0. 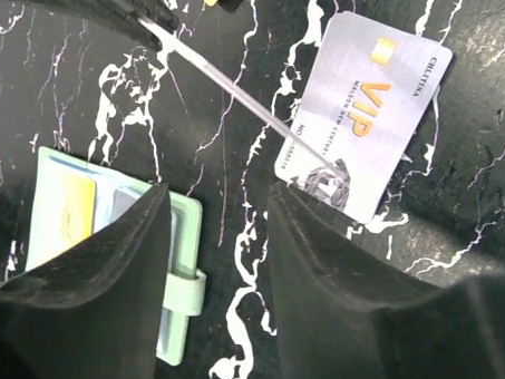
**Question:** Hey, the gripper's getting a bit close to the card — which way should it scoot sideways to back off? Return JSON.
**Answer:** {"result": "left"}

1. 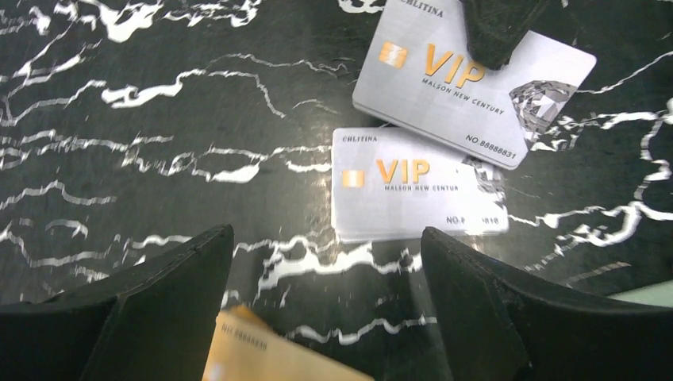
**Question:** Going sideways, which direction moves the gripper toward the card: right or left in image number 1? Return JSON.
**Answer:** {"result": "right"}

